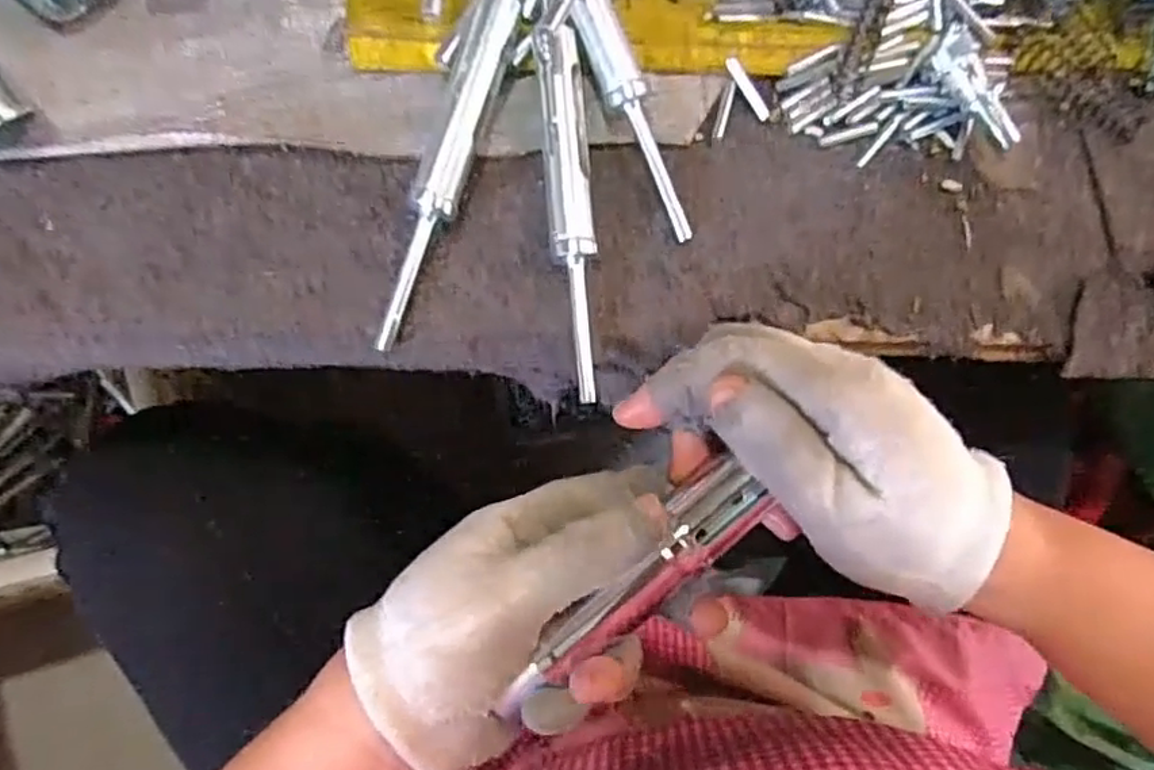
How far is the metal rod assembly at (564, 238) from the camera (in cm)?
30.9
